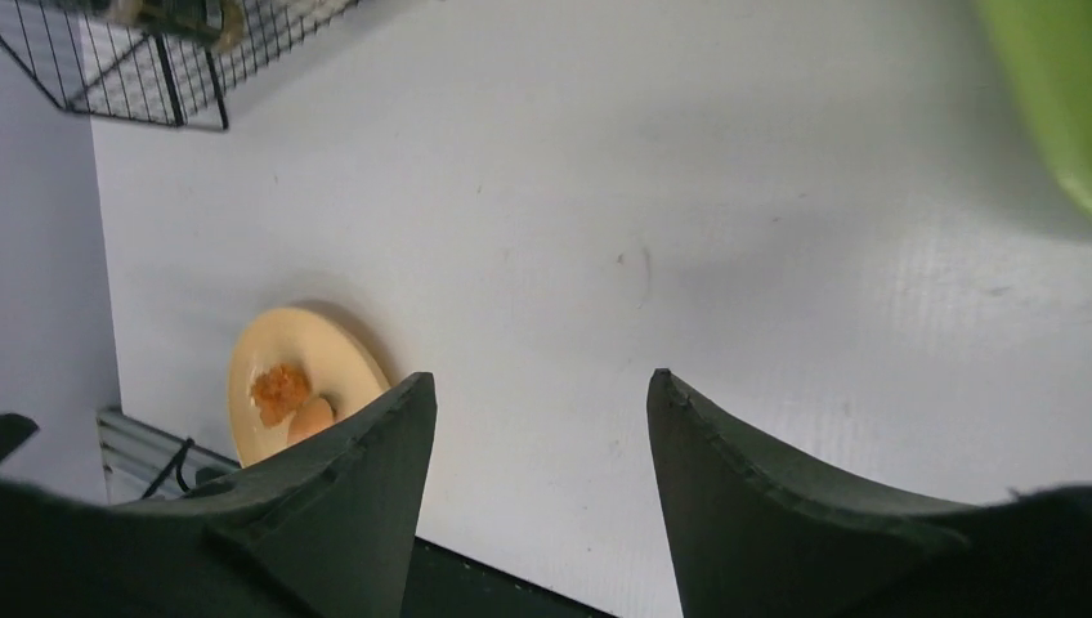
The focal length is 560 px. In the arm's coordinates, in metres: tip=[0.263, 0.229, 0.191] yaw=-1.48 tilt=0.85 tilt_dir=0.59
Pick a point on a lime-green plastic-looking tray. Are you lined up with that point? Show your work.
Lime-green plastic-looking tray: at (1041, 28)
Spot straight below the gripper: (703, 300)
Gap right in the image ~ 0.129 m
Gap up in the image ~ 0.118 m
Image right, in the arm's axes = (cos(yaw), sin(yaw)) = (cos(-1.48), sin(-1.48)) = (0.091, -0.996)
Image up, in the arm's axes = (-sin(yaw), cos(yaw)) = (0.996, 0.091)
Move = gap right * image right + gap up * image up = 0.129 * (0.091, -0.996) + 0.118 * (0.996, 0.091) = (0.129, -0.118) m
Target = tip + move = (0.263, 0.229) + (0.129, -0.118) = (0.392, 0.111) m
Distance to move = sqrt(0.129**2 + (-0.118)**2) = 0.175 m
Lined up (within 0.02 m)? 0.175 >= 0.02, so no
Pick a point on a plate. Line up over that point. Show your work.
Plate: at (290, 335)
Spot straight below the gripper: (703, 300)
Gap right in the image ~ -0.332 m
Gap up in the image ~ -0.048 m
Image right, in the arm's axes = (cos(yaw), sin(yaw)) = (cos(-1.48), sin(-1.48)) = (0.091, -0.996)
Image up, in the arm's axes = (-sin(yaw), cos(yaw)) = (0.996, 0.091)
Move = gap right * image right + gap up * image up = -0.332 * (0.091, -0.996) + (-0.048) * (0.996, 0.091) = (-0.078, 0.326) m
Target = tip + move = (0.263, 0.229) + (-0.078, 0.326) = (0.185, 0.555) m
Distance to move = sqrt((-0.078)**2 + 0.326**2) = 0.335 m
Lined up before moving (within 0.02 m)? 0.335 >= 0.02, so no
